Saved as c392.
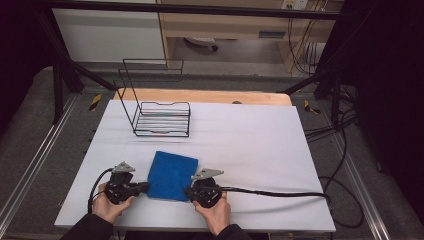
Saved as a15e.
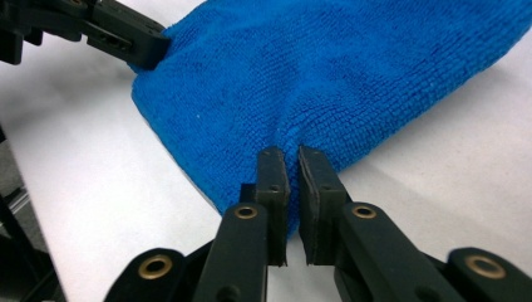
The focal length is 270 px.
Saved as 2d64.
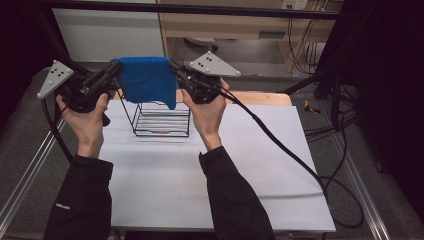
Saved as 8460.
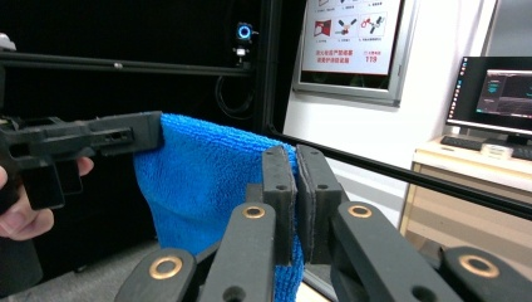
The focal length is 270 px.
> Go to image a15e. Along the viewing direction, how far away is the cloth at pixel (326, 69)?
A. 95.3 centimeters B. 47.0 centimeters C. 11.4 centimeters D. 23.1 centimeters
C
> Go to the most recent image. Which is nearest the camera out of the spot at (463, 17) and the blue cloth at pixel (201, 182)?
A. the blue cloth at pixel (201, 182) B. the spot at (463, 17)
A
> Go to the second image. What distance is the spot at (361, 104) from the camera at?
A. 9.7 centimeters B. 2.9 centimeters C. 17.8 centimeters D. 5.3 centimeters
A
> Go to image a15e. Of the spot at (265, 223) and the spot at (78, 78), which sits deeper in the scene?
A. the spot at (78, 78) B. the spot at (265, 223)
A
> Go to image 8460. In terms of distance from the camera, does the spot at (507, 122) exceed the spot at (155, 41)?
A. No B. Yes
B
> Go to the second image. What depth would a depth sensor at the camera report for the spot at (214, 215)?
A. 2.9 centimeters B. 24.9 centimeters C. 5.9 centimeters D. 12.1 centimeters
D
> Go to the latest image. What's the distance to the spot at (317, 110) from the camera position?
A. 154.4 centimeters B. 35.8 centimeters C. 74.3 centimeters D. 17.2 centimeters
A
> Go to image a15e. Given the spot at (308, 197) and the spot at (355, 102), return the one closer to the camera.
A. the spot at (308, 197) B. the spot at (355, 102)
A
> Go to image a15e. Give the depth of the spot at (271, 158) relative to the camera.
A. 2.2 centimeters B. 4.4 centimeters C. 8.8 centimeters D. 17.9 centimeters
C
